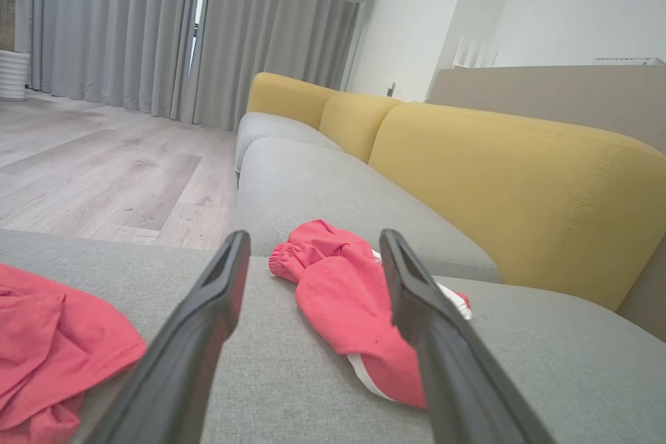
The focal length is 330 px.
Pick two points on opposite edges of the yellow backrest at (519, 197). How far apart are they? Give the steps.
Physical span ~ 109.3 cm
Opposite edges: (369, 160), (663, 234)
Span in the image = sqrt((663 - 369)**2 + (234 - 160)**2) = 303 px
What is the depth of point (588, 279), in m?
0.718
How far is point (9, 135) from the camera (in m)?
1.708
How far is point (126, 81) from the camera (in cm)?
311.2
